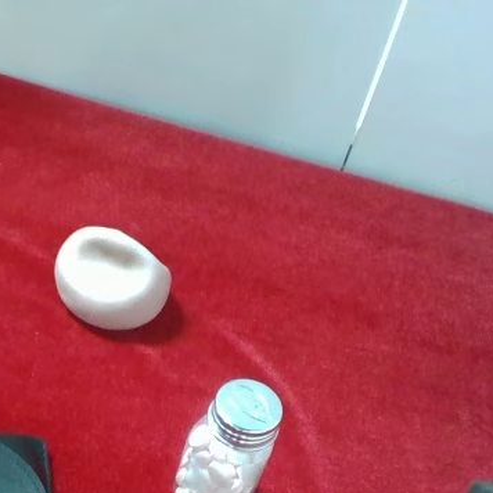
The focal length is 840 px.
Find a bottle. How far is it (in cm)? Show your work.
Position in the image: (229, 443)
Endpoints: (188, 437), (263, 470)
Size in pixels = √((263 - 188)² + (470 - 437)²) = 82 px
Actual size ≈ 3.9 cm
Distance from the camera = focal length × actual size / size in pixels = 840 × 3.9 / 82 = 40.0 cm
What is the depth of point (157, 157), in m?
0.641
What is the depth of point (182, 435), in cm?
46.7
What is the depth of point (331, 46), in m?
0.619
